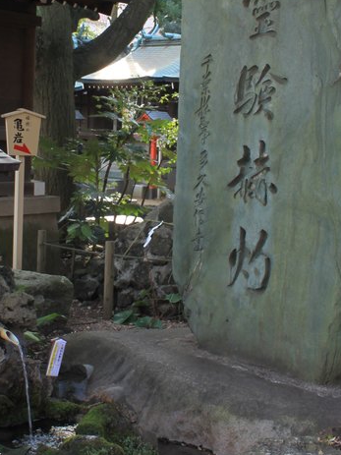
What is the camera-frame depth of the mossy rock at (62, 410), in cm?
675.4
